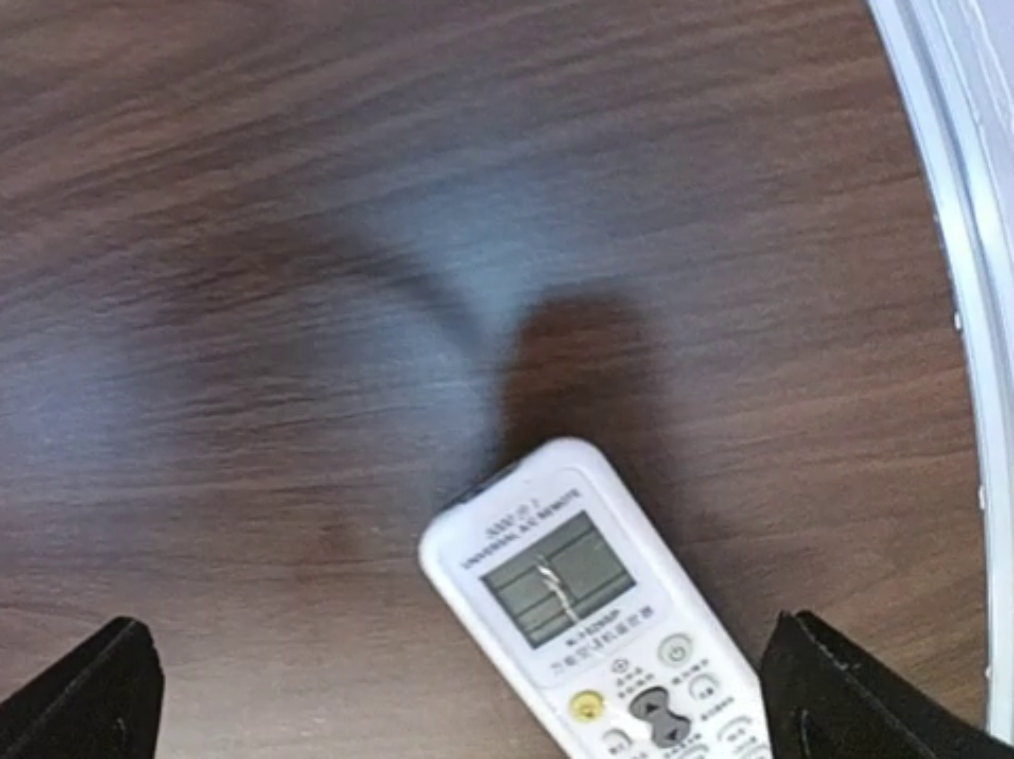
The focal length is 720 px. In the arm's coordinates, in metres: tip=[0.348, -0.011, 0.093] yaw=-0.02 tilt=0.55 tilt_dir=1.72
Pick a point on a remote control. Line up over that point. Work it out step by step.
Remote control: at (548, 560)
Spot straight below the gripper: (493, 557)
Error right in the picture ≈ 0.013 m
Error up in the picture ≈ -0.001 m
Picture right, in the arm's axes = (cos(yaw), sin(yaw)) = (cos(-0.02), sin(-0.02)) = (1.000, -0.020)
Picture up, in the arm's axes = (-sin(yaw), cos(yaw)) = (0.020, 1.000)
Move = error right · picture right + error up · picture up = 0.013 · (1.000, -0.020) + (-0.001) · (0.020, 1.000) = (0.013, -0.001) m
Target = tip + move = (0.348, -0.011) + (0.013, -0.001) = (0.361, -0.012) m
Length of the move = √(0.013² + (-0.001)²) = 0.013 m
Lined up before the move (within 0.02 m)? 0.013 < 0.02, so yes
